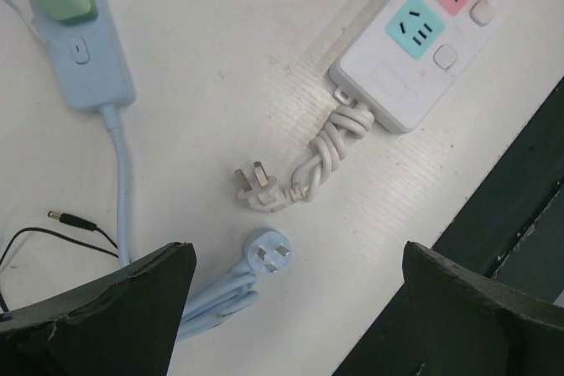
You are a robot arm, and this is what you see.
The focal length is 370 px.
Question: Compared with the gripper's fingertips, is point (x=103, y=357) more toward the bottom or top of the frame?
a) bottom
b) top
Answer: a)

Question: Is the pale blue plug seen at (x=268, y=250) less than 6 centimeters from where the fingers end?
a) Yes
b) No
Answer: b)

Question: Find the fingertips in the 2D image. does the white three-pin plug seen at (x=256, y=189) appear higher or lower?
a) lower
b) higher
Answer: b)

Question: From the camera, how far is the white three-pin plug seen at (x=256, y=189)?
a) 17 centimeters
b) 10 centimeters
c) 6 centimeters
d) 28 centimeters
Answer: d)

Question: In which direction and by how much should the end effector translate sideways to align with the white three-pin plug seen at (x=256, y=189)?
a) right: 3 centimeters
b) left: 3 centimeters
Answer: b)

